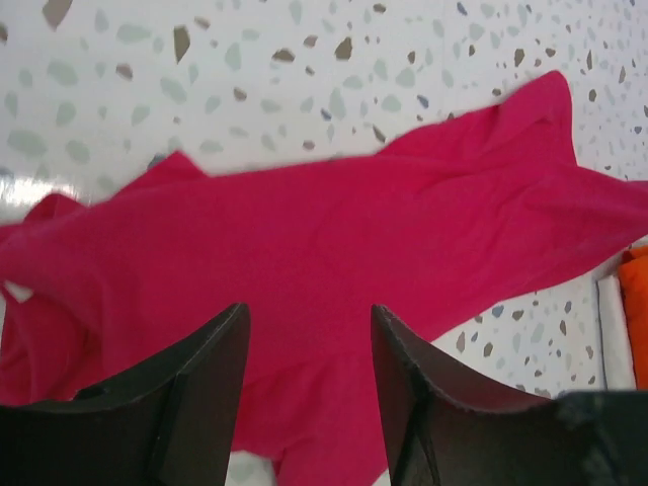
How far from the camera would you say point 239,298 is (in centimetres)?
27.5

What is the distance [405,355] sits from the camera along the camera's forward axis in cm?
9.4

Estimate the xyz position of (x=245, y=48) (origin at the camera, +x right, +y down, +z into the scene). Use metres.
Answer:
(-0.066, -0.153, 0.302)

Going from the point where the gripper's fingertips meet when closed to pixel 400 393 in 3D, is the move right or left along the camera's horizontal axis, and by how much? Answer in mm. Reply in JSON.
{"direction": "right", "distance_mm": 24}

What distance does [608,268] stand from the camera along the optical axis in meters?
0.509

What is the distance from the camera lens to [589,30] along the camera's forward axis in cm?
50.3

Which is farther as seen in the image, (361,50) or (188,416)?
(361,50)

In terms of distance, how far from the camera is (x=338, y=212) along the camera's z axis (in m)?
0.312

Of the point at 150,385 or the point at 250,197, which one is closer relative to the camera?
the point at 150,385

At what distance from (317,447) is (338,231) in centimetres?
17.2

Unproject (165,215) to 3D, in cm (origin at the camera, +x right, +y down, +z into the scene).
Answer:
(-10.6, -2.0, 25.3)

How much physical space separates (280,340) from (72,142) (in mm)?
193

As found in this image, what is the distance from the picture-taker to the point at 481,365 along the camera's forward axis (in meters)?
0.406

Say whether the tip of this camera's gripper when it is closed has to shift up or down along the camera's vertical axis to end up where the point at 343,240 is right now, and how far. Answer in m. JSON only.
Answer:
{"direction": "up", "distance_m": 0.029}

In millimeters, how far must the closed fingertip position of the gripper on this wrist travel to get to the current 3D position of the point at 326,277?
159

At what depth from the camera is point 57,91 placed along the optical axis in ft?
0.811

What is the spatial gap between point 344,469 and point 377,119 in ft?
0.985

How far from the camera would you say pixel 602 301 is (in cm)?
48.9

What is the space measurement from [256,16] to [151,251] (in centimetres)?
20.1

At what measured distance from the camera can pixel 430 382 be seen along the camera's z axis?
7.7 centimetres

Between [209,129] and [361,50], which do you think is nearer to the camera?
[209,129]

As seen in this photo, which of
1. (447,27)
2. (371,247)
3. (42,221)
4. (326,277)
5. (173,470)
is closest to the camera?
(173,470)

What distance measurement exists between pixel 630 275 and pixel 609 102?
0.232 m

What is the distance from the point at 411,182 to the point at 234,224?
170mm

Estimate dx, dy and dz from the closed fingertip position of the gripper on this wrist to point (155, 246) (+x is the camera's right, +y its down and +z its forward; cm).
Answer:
(-10.1, -2.4, 9.6)

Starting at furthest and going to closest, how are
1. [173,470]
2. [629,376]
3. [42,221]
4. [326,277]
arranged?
[629,376] > [326,277] > [42,221] > [173,470]

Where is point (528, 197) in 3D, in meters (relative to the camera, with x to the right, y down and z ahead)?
(0.212, -0.052, 0.421)
